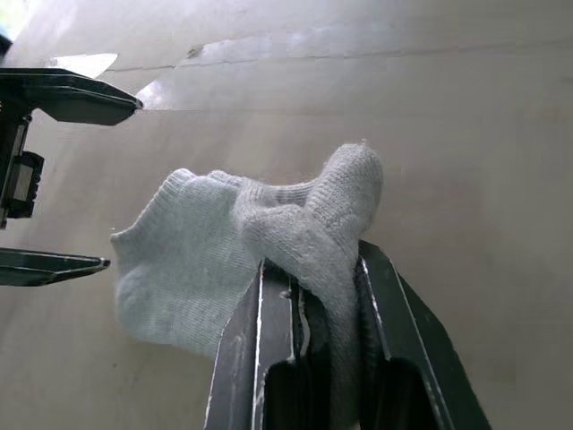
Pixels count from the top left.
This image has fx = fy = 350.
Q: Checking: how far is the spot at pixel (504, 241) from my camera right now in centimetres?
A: 10.8
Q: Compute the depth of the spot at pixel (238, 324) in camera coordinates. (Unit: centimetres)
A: 6.3
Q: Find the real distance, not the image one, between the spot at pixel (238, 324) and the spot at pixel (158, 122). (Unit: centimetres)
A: 20.5
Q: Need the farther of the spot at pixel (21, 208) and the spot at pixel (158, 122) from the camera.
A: spot at pixel (158, 122)
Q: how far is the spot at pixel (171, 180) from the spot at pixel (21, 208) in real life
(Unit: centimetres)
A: 10.9
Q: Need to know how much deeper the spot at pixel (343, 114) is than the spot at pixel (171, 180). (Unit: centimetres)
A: 2.4
